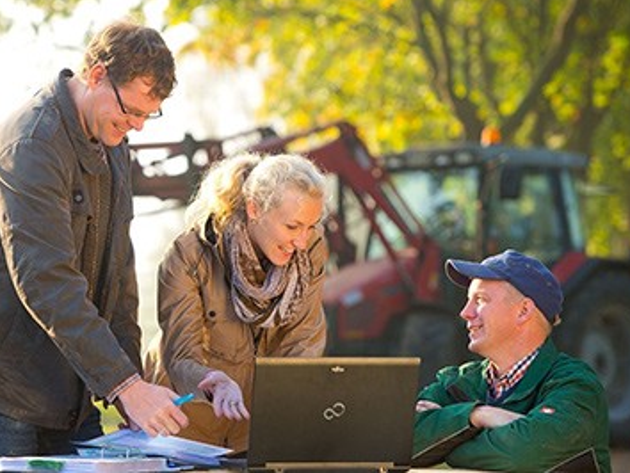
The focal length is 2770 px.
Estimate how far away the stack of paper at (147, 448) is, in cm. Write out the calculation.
Edge pixels: (83, 442), (218, 464)
Real size ≈ 30.8 cm
Size in the image = √((218 - 83)² + (464 - 442)²) = 137 px
Distance from the camera = focal length · real size / size in the image = 2770 · 30.8 / 137 = 622.7 cm
